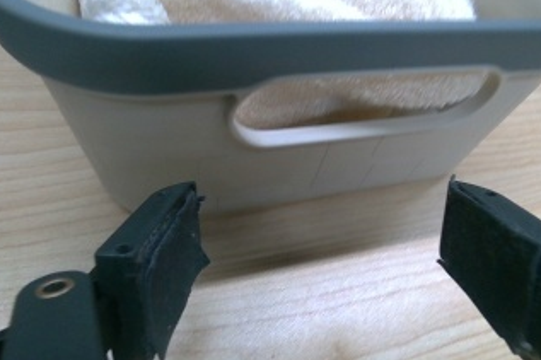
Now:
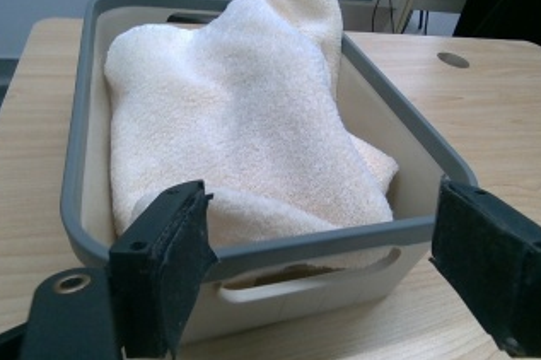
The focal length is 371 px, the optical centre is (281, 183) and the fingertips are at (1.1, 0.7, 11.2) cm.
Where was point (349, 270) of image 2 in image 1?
[420, 113]
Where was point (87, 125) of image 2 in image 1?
out of view
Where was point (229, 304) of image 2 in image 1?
[248, 149]
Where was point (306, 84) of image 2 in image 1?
out of view
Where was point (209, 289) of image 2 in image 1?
[217, 118]
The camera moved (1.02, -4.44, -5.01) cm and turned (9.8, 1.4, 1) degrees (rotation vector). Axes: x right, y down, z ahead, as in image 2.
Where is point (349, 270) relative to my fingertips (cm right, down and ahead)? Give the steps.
In image 1: (420, 113)
Lens distortion: small
With the camera's turn undone = (420, 113) rotated by (-9.8, -1.4, -1) degrees = (407, 175)
Disparity in y = 175 - 270 = -95 px
Pixels from centre = 175 - 183 = -8 px
Depth = (focal length * move down - pixels from centre * move ahead) / disparity = (371 * (-4.44) - (-8) * (-5.01)) / (-95) = (-1647.24 - 40.08) / (-95) = -1687.32 / (-95) = 17.8 cm
Right of the camera = (x - centre x) * depth / focal length = (349 - 281) * 17.8 / 371 = 3.3 cm
Down from the camera = (y - centre y) * depth / focal length = (270 - 183) * 17.8 / 371 = 4.2 cm
Offset = (right, down, depth) - fingertips = (3.3, 4.2, 17.8) - (1.1, 0.7, 11.2) = (2.2, 3.5, 6.6) cm
Between the fingers? no
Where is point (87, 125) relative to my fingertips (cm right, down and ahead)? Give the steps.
In image 1: out of view, so can't triangulate
Estimated depth ≈ 18.3 cm
Right of the camera = (x - centre x) * depth / focal length = (87 - 281) * 18.3 / 371 = -9.6 cm
Down from the camera = (y - centre y) * depth / focal length = (125 - 183) * 18.3 / 371 = -2.9 cm
Offset = (right, down, depth) - fingertips = (-9.6, -2.9, 18.3) - (1.1, 0.7, 11.2) = (-10.7, -3.6, 7.1) cm
Between the fingers? no
